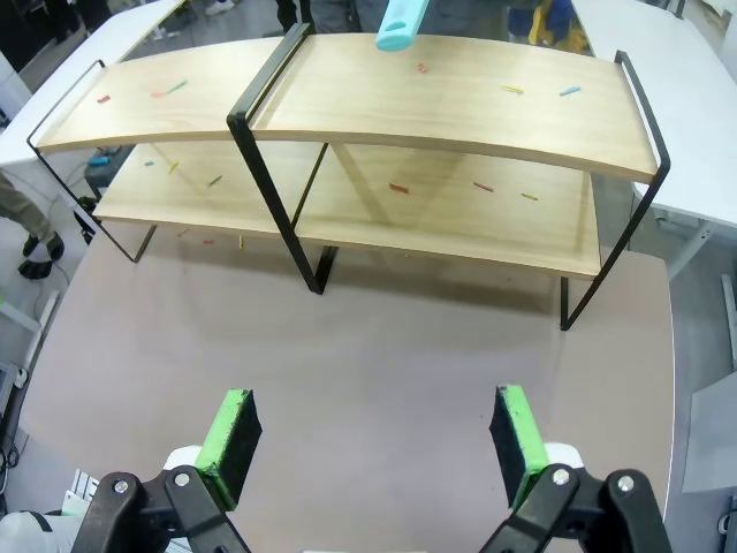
Looking through the camera, pixel (415, 68) is about 40.2 cm away.
The estimated depth of pixel (430, 401) from the camera is 57.1 cm.
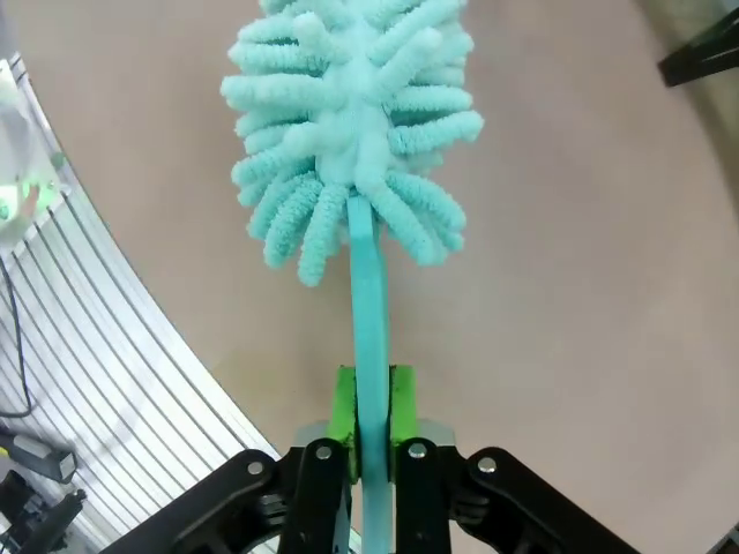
Looking through the camera, pixel (377, 424) is about 11.6 cm away.
The estimated depth of pixel (117, 309) from the camera is 41.3 cm.
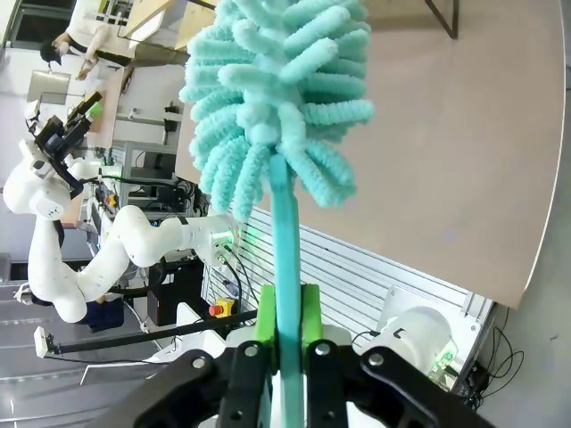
Looking through the camera, pixel (321, 112) is about 10.0 cm away.
The estimated depth of pixel (184, 227) from the camera is 104.5 cm.
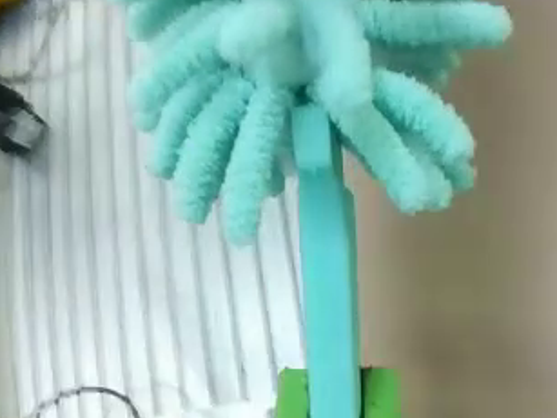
Looking through the camera, pixel (169, 49) is about 11.6 cm away.
The estimated depth of pixel (263, 71) from the camera is 10.7 cm.
